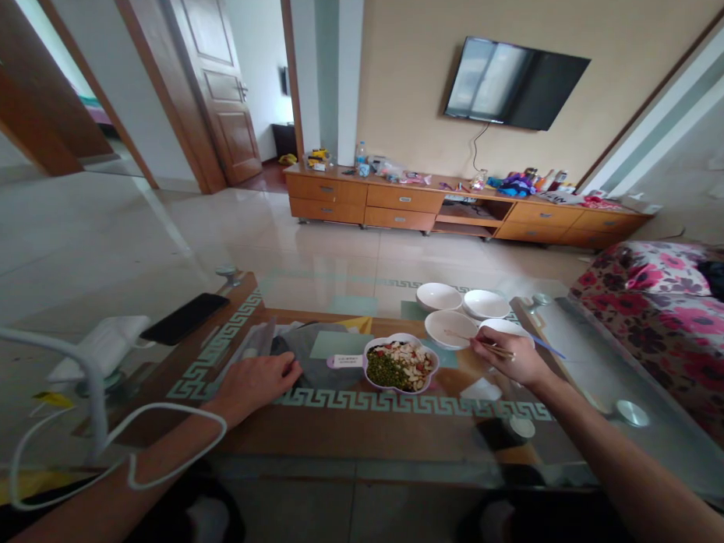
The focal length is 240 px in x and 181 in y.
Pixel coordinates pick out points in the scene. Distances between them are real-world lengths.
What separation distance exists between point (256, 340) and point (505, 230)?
186.8 centimetres

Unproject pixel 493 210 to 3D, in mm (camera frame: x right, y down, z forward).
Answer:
(1122, -685, 1940)

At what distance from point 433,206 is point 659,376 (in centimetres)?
157.0

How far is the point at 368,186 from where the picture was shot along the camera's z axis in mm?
1606

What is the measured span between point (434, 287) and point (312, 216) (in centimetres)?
147.2

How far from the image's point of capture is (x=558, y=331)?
1041 millimetres

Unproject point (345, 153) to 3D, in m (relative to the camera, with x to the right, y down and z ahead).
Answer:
(-0.112, -1.155, 1.817)

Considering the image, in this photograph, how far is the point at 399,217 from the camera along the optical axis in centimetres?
175.3

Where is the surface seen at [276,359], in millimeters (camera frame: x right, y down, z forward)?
(-141, 199, 432)

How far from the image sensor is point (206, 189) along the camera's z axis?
7.751 feet

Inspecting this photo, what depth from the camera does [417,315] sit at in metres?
0.634

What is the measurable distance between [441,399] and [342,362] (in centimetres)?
20.3

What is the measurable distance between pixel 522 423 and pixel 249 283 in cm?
87.5

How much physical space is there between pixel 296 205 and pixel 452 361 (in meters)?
1.687

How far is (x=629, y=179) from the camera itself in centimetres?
176.0

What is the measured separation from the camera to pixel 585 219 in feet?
5.487

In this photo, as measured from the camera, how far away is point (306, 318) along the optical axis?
1.014 m

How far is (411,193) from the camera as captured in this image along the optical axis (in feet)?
5.275
